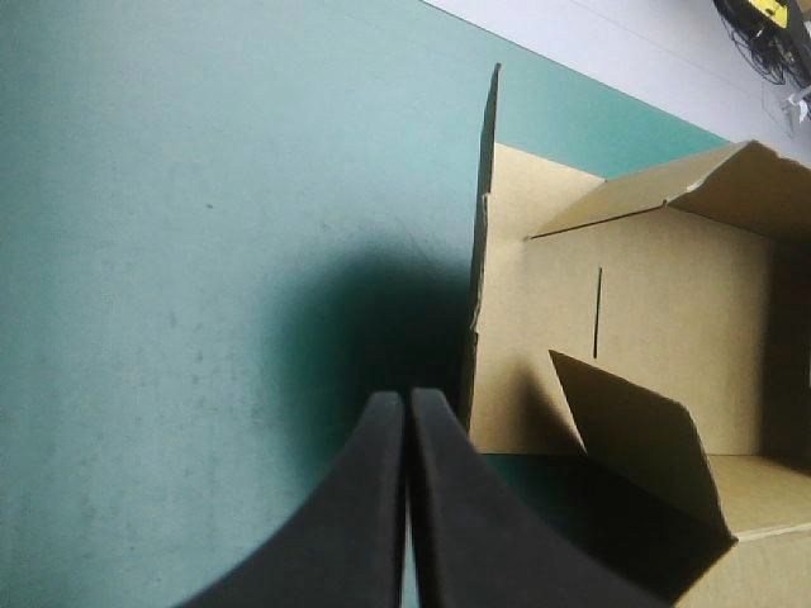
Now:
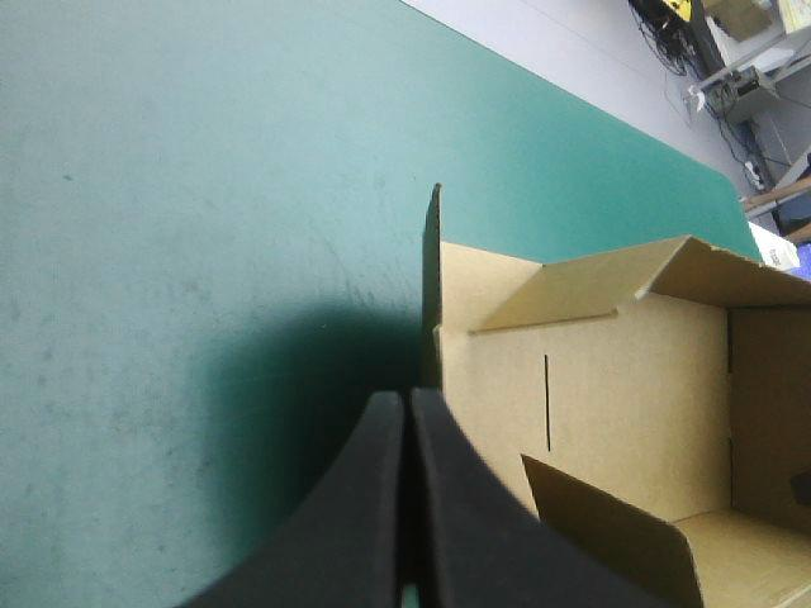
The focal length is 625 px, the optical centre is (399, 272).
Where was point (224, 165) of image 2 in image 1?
[335, 194]
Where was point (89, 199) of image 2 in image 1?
[225, 227]
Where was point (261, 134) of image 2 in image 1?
[365, 165]
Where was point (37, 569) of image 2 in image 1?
[191, 546]
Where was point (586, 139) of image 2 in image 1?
[677, 155]
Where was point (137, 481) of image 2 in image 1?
[270, 474]
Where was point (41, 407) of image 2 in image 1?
[192, 405]
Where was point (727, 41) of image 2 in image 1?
out of view
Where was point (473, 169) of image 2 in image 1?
hidden
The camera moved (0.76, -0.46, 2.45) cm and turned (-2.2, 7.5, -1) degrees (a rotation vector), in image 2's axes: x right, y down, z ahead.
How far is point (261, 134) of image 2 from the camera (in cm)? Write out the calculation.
In image 1: (365, 165)
Lens distortion: small
Corrected for the turn = (365, 165) rotated by (2.2, -7.5, 1) degrees = (283, 137)
Disparity in x = 283 - 261 = 22 px
Pixels from centre = 283 - 399 = -116 px
Depth = (focal length × move right - pixels from centre × move ahead) / disparity = (625 × 0.76 - (-116) × 2.45) / 22 = (475 - (-284.2)) / 22 = 759.2 / 22 = 34.5 cm
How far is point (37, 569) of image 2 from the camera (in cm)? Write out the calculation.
In image 1: (191, 546)
Lens distortion: small
Corrected for the turn = (191, 546) rotated by (2.2, -7.5, 1) degrees = (95, 527)
Disparity in x = 95 - 37 = 58 px
Pixels from centre = 95 - 399 = -304 px
Depth = (focal length × move right - pixels from centre × move ahead) / disparity = (625 × 0.76 - (-304) × 2.45) / 58 = (475 - (-744.8)) / 58 = 1219.8 / 58 = 21.0 cm
